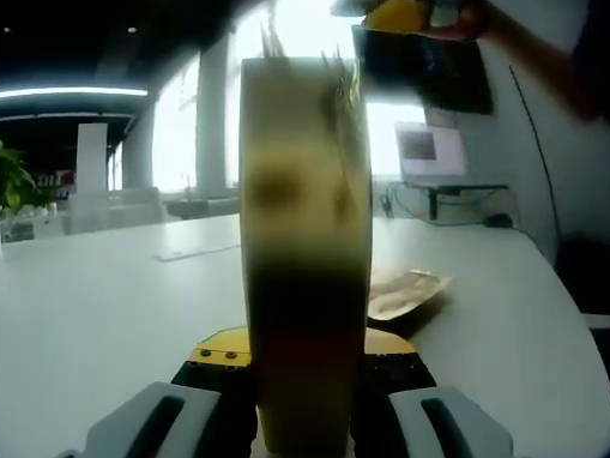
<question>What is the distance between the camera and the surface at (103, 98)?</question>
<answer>3088 mm</answer>
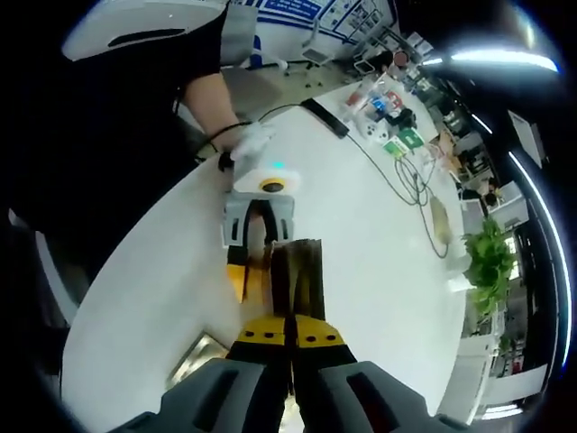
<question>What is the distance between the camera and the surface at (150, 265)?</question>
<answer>198 mm</answer>
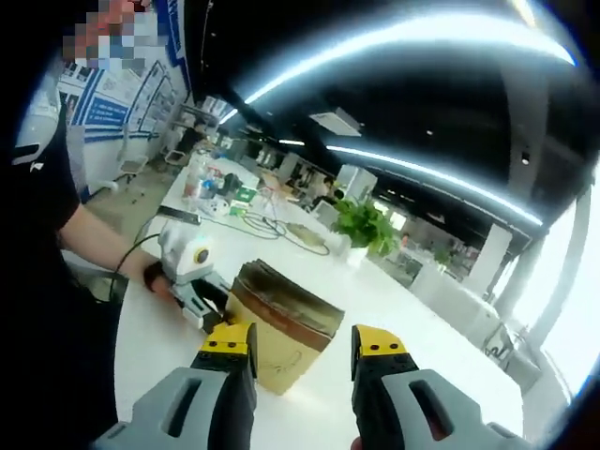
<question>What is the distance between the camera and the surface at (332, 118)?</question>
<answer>3531 mm</answer>
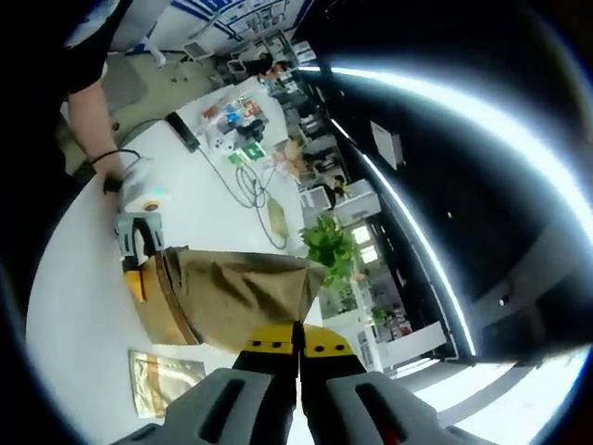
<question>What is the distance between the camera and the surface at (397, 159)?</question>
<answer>3624 mm</answer>
